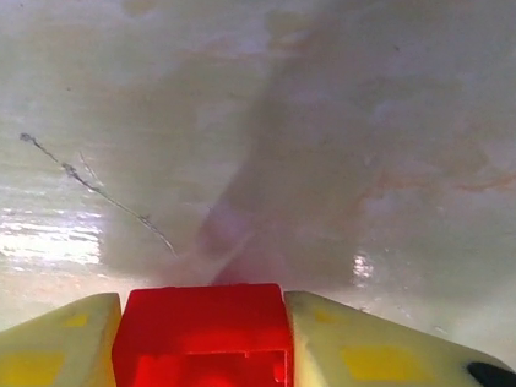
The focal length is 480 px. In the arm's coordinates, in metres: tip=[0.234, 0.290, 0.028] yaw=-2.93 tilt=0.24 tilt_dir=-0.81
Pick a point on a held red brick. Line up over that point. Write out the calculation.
Held red brick: at (202, 356)
Where the gripper would land: (202, 317)
Error right in the image ≈ 0.000 m
Error up in the image ≈ -0.003 m
Image right, in the arm's axes = (cos(yaw), sin(yaw)) = (cos(-2.93), sin(-2.93)) = (-0.978, -0.210)
Image up, in the arm's axes = (-sin(yaw), cos(yaw)) = (0.210, -0.978)
Move = error right × image right + error up × image up = 0.000 × (-0.978, -0.210) + (-0.003) × (0.210, -0.978) = (-0.001, 0.003) m
New position = tip + move = (0.234, 0.290) + (-0.001, 0.003) = (0.233, 0.293) m
Length of the move = √((-0.001)² + 0.003²) = 0.003 m
Lined up before moving (within 0.02 m)? 0.003 < 0.02, so yes
